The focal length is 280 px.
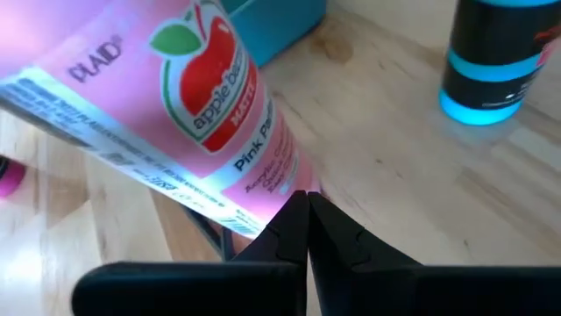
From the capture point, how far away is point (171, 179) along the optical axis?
0.078m

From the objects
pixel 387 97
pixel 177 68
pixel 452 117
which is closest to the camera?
pixel 177 68

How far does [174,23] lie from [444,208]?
12.2 cm

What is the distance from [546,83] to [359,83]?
86 mm

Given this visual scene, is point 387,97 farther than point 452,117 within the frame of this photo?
Yes

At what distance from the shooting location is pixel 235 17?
153mm

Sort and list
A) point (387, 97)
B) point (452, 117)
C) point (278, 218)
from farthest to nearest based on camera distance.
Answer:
point (387, 97)
point (452, 117)
point (278, 218)

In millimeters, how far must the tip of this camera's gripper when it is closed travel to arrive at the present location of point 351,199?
36

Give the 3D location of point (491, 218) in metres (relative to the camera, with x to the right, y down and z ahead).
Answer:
(0.085, 0.023, 0.114)

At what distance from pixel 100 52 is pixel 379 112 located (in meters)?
0.134

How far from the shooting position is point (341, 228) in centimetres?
7.5

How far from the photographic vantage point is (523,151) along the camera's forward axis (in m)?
0.121

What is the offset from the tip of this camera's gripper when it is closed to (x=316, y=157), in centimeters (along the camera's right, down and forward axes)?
(0.9, -2.1, 4.4)

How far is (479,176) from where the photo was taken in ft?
0.401

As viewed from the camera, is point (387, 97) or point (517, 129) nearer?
point (517, 129)

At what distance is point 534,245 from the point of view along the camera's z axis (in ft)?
0.344

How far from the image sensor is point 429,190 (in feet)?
0.415

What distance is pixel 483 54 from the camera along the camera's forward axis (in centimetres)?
10.0

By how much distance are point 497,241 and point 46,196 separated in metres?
0.290

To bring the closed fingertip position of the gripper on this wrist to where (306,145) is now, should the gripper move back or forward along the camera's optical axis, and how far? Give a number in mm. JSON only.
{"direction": "forward", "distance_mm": 50}

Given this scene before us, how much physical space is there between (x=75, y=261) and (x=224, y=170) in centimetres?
16.0

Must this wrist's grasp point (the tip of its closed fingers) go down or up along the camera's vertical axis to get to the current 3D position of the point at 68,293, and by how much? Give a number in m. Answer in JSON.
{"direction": "down", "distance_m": 0.060}

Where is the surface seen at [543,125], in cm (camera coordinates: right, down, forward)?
(11.5, -1.5, 12.3)

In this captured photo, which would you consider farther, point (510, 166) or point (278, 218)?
point (510, 166)

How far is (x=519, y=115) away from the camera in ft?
0.421

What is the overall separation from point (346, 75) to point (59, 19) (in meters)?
0.151

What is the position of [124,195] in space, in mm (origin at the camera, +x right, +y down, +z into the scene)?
(-106, 23, 190)
